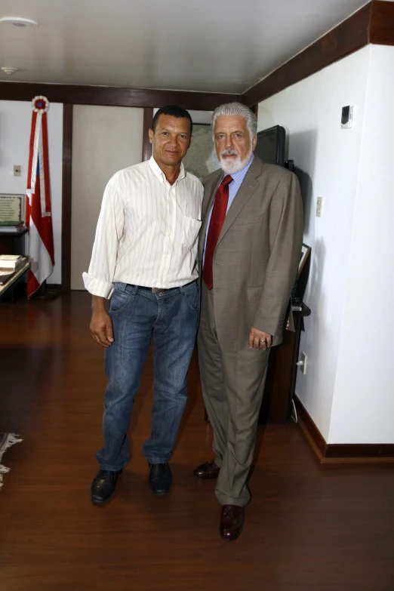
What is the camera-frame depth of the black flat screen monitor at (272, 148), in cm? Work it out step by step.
Opposite edges: (276, 125), (276, 164)
Actual size across the line of sight ≈ 23.7 cm
Size in pixels = 164 − 125 = 39 px
Focal length ≈ 560 px
Distance = focal length × actual size ÷ size in pixels = 560 × 23.7 ÷ 39 = 340.3 cm
